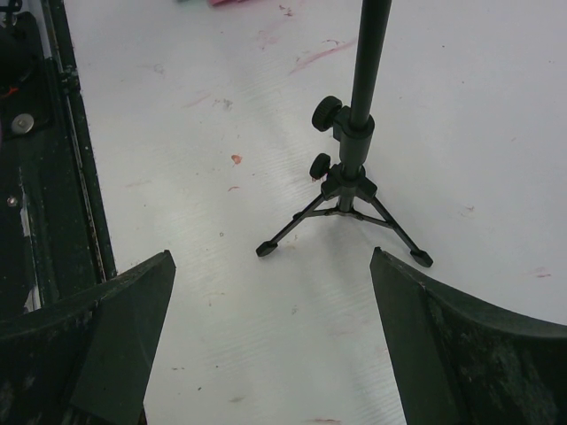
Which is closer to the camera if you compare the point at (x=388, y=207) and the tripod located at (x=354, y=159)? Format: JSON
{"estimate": "tripod located at (x=354, y=159)"}
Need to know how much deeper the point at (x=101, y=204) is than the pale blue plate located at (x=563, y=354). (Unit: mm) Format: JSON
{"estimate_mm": null}
